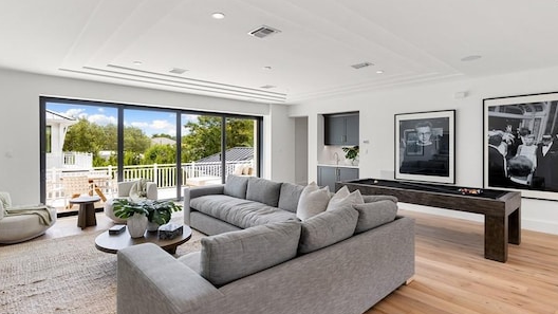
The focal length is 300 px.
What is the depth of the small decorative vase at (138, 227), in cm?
300.4
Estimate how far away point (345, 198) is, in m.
2.818
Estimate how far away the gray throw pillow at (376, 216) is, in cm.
248.6
